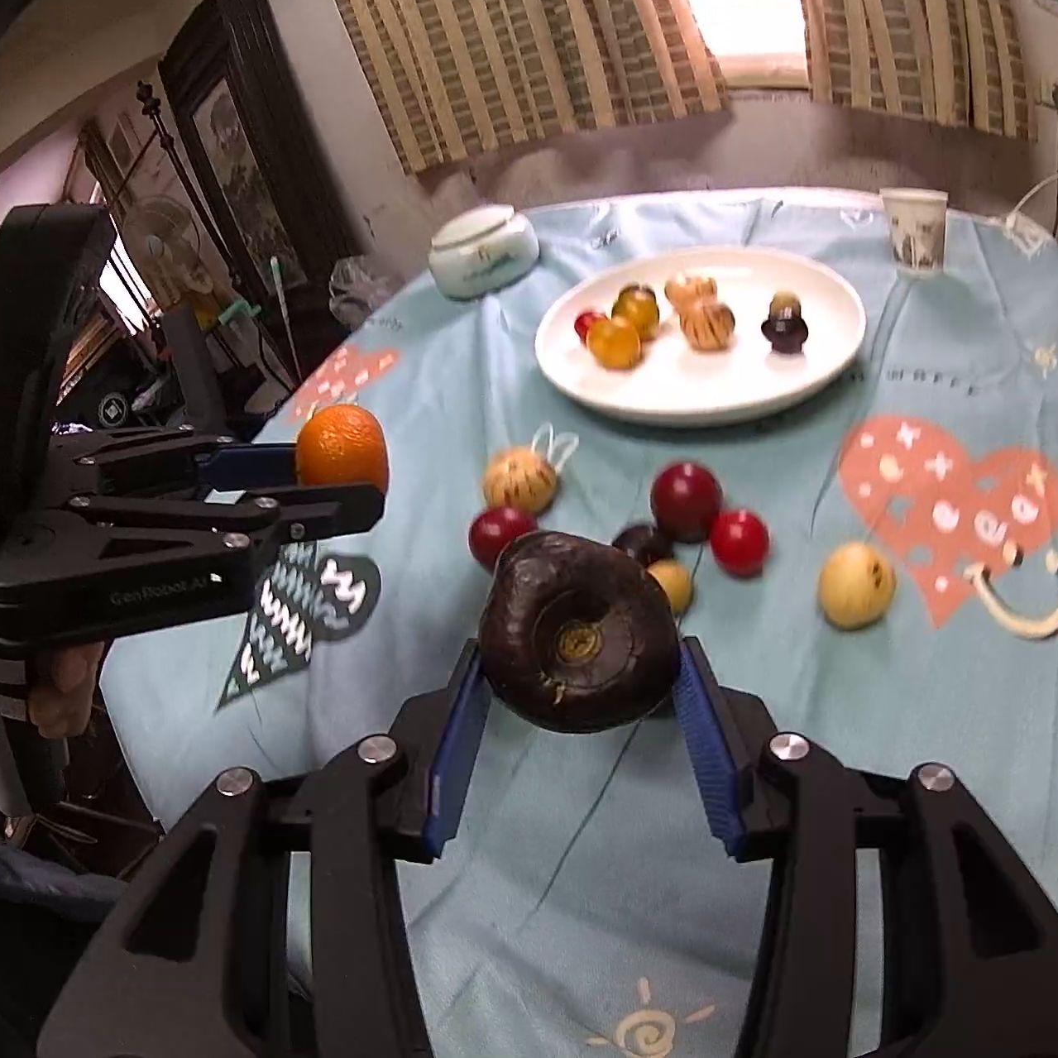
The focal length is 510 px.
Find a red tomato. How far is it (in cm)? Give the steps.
Pixel: (741, 540)
Edge pixels: (739, 509), (739, 576)
Size in pixels = 576 - 509 = 67 px
Actual size: about 3.2 cm
Depth = focal length * actual size / size in pixels = 510 * 3.2 / 67 = 24.4 cm
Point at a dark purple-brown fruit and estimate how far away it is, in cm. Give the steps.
Pixel: (576, 634)
Edge pixels: (485, 608), (678, 668)
Size in pixels = sqrt((678 - 485)^2 + (668 - 608)^2) = 202 px
Actual size: about 4.4 cm
Depth = focal length * actual size / size in pixels = 510 * 4.4 / 202 = 11.1 cm
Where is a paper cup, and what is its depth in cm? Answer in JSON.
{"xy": [916, 212], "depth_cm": 32.6}
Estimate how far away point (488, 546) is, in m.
0.27
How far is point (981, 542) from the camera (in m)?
0.21
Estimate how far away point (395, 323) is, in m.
0.57
